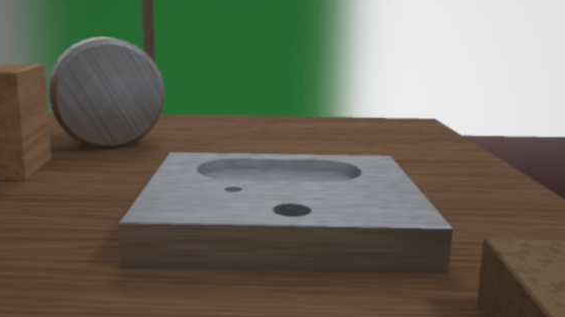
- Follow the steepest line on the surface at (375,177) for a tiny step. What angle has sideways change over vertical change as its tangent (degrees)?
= 90
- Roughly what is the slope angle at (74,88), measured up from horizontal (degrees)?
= 90
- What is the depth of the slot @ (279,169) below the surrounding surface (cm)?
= 0.6
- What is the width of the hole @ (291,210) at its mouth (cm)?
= 1.7
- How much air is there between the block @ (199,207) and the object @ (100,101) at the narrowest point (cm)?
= 10.2
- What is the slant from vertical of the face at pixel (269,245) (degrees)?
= 0
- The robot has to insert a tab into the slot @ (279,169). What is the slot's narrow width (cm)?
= 4.5
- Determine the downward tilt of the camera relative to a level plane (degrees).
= 14
